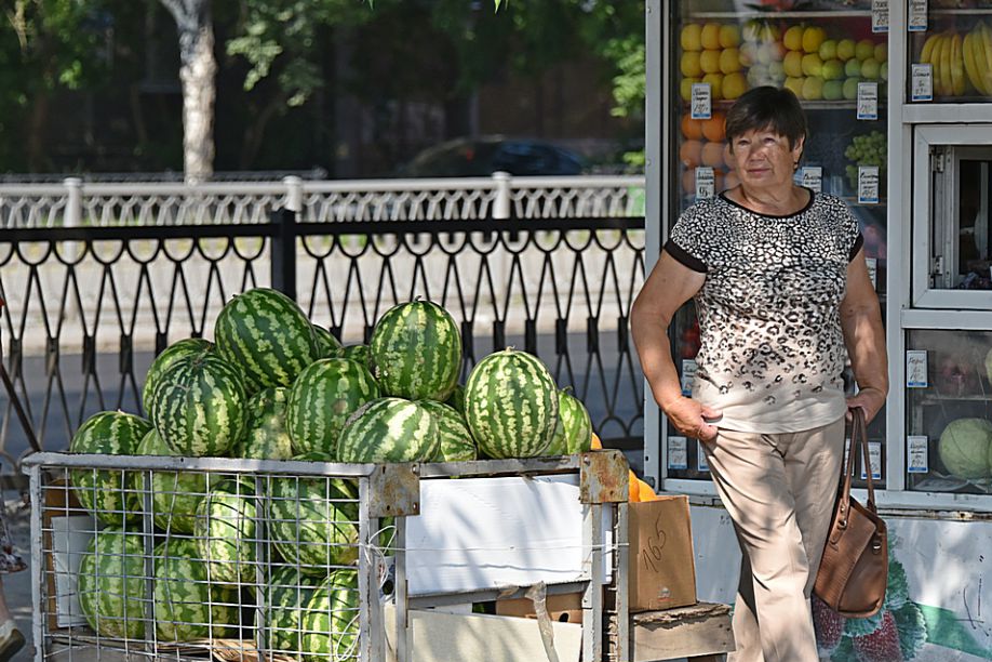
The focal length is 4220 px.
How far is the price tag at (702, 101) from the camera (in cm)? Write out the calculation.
Edge pixels: (701, 82), (701, 120)
True span ≈ 12.2 cm
Span in the image = 120 − 82 = 38 px
Distance = focal length × true span / span in the image = 4220 × 12.2 / 38 = 1354.8 cm
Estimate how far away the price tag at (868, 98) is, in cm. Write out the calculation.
Edge pixels: (867, 81), (867, 120)
True span ≈ 12.4 cm
Span in the image = 120 − 81 = 39 px
Distance = focal length × true span / span in the image = 4220 × 12.4 / 39 = 1341.7 cm
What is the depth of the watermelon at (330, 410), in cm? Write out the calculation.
Edge pixels: (360, 363), (293, 454)
True span ≈ 28.6 cm
Span in the image = √((360 − 293)² + (454 − 363)²) = 113 px
Distance = focal length × true span / span in the image = 4220 × 28.6 / 113 = 1068.1 cm
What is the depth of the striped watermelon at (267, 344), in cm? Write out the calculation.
Edge pixels: (228, 301), (300, 372)
True span ≈ 26.9 cm
Span in the image = √((300 − 228)² + (372 − 301)²) = 101 px
Distance = focal length × true span / span in the image = 4220 × 26.9 / 101 = 1123.9 cm
